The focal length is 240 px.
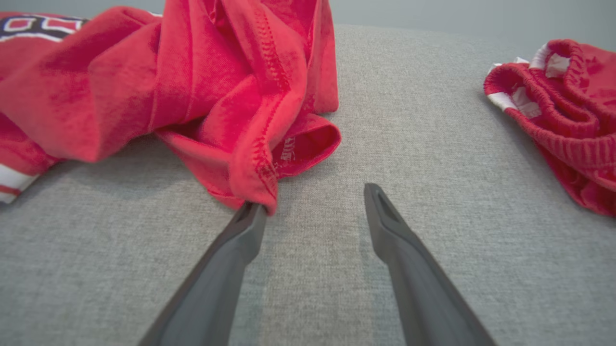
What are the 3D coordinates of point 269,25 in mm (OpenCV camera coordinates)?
(-17, -65, 103)

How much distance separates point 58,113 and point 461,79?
27.7cm

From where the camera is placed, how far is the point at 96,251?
0.348ft

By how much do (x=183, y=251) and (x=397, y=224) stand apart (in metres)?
0.094

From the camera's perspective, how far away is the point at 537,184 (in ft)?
0.459

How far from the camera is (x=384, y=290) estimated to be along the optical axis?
0.338ft

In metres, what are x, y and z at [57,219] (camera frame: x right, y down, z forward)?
(-0.126, 0.024, 0.113)

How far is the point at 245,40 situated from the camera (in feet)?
0.347

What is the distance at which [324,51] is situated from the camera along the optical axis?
0.136 meters

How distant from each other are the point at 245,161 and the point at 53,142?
9.6cm

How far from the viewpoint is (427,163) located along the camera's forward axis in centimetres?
14.5

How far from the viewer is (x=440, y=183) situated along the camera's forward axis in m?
0.137

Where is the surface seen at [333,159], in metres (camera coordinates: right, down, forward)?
(0.016, -0.008, 0.143)

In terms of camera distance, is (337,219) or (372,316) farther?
(337,219)

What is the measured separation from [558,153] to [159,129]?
0.217 metres

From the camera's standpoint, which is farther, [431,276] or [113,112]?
[113,112]

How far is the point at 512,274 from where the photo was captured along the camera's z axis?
110 mm

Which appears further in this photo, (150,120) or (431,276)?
(150,120)

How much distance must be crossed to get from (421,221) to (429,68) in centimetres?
16.5

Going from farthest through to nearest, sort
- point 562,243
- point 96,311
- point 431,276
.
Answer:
point 562,243, point 96,311, point 431,276

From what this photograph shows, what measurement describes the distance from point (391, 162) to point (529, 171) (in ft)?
0.295

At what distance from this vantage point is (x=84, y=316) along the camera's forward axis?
92 mm

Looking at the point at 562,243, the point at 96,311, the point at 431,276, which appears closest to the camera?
the point at 431,276
